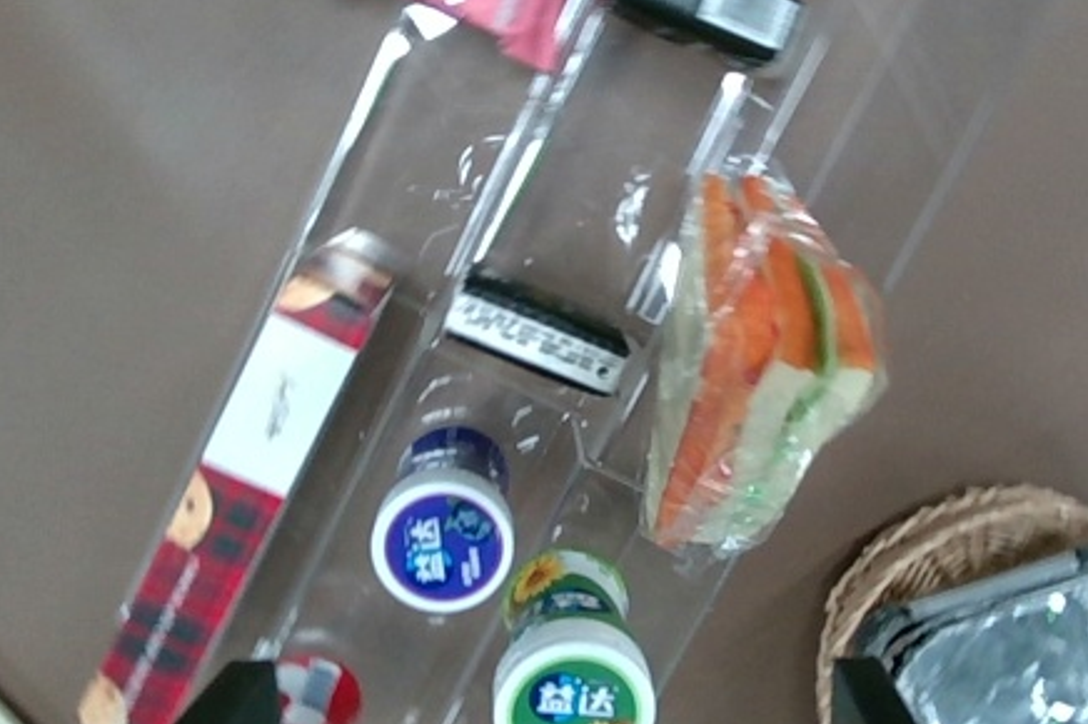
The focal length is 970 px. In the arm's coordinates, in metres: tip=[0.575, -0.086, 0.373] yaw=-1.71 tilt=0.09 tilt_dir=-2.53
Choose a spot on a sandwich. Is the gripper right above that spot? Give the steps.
Sandwich: pixel (762, 363)
Where the gripper would land: (565, 356)
Gap right in the image ≈ 0.059 m
Gap up in the image ≈ 0.017 m
Image right, in the arm's axes = (cos(yaw), sin(yaw)) = (cos(-1.71), sin(-1.71)) = (-0.139, -0.990)
Image up, in the arm's axes = (-sin(yaw), cos(yaw)) = (0.990, -0.139)
Move = gap right · image right + gap up · image up = 0.059 · (-0.139, -0.990) + 0.017 · (0.990, -0.139) = (0.009, -0.061) m
Goal = tip + move = (0.575, -0.086) + (0.009, -0.061) = (0.584, -0.147) m
Distance to move = √(0.009² + (-0.061)²) = 0.062 m
Lined up (within 0.02 m)? 0.062 ≥ 0.02, so no
